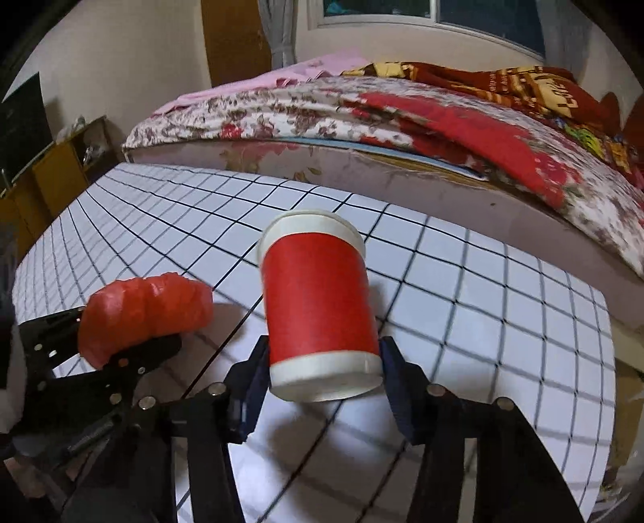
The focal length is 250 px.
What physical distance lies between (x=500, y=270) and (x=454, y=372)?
0.379ft

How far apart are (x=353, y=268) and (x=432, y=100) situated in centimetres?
42.6

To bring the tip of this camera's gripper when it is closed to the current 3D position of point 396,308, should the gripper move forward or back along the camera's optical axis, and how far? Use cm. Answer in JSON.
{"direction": "forward", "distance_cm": 4.3}

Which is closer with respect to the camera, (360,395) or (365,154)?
(360,395)

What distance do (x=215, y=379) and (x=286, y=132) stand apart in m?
0.330

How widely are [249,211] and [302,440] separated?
0.235m

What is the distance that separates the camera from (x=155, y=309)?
0.113 metres

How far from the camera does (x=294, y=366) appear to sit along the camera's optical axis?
9.0 cm

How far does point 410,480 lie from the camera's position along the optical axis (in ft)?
0.316

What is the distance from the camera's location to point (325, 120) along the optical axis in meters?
0.293

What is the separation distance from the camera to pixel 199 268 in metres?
0.214

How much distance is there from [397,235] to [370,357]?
152mm

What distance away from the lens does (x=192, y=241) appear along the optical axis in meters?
0.240

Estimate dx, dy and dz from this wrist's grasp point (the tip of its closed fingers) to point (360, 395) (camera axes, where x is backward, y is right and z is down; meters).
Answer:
(-0.005, 0.020, 0.034)

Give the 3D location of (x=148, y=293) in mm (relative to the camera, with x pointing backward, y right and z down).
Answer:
(-112, -97, 9)

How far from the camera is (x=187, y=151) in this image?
42.8cm

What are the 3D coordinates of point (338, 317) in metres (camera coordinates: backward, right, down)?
(-0.099, 0.006, 0.016)

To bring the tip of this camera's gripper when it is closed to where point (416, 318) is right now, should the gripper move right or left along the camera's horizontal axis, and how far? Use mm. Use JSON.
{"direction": "right", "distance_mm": 64}

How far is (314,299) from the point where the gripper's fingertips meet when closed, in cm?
3.9

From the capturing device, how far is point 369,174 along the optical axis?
29.7 cm

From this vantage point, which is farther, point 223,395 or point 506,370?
point 506,370

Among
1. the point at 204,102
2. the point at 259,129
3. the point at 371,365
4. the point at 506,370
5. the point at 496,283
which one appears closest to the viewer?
the point at 371,365

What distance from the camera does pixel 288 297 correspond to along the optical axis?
106 millimetres

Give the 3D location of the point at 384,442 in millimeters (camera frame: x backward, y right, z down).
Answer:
(-115, 34, 93)

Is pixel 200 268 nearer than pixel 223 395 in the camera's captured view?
No

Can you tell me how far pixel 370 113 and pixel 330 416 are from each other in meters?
0.323

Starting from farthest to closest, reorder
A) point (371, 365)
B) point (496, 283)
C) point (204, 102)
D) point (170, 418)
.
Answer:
point (204, 102) → point (496, 283) → point (371, 365) → point (170, 418)
